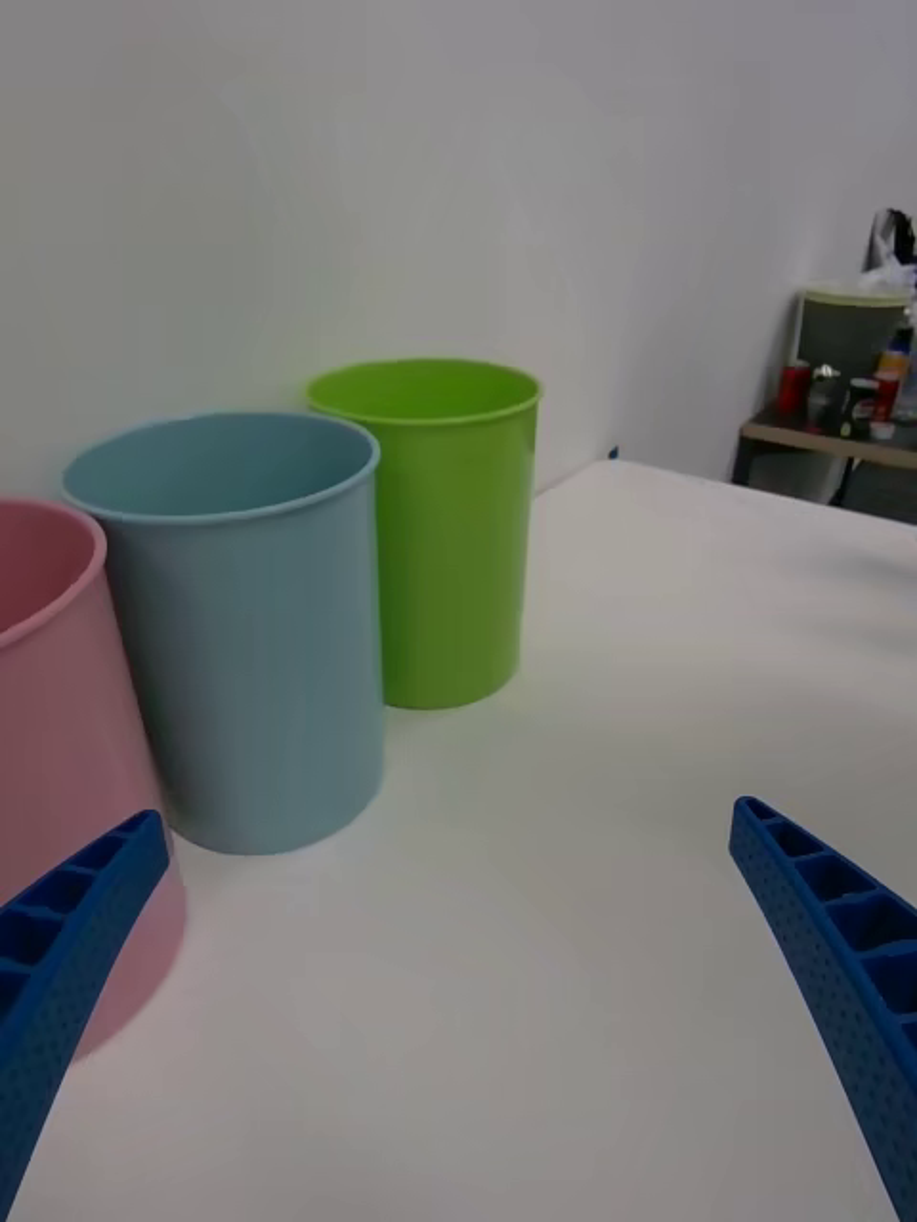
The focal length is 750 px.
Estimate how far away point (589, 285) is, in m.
0.840
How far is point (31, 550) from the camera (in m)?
0.348
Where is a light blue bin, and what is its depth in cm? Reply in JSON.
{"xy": [251, 631], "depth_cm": 36.7}
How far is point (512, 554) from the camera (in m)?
0.537
